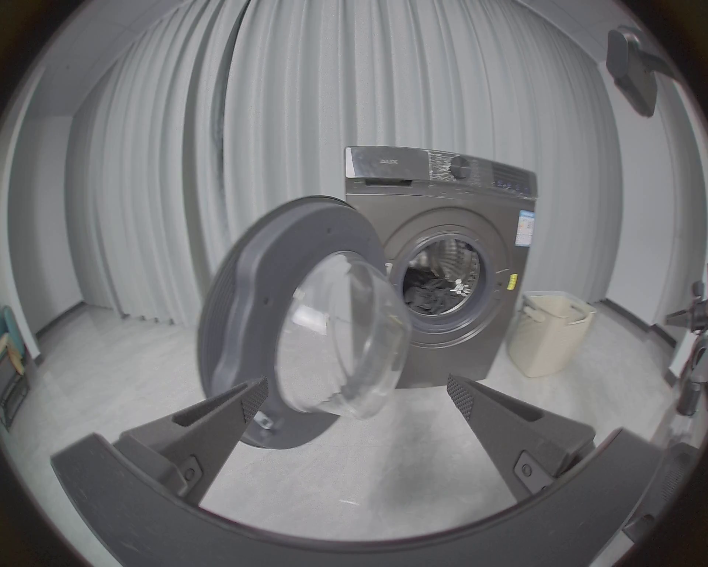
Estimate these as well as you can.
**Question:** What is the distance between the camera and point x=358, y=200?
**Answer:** about 18.5 in

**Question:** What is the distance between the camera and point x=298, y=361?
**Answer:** about 8.8 in

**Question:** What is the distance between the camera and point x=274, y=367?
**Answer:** about 8.4 in

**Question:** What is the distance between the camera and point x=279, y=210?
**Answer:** about 8.5 in

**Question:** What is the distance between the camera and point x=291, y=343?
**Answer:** about 8.7 in

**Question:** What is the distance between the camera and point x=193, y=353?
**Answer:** about 35.2 in

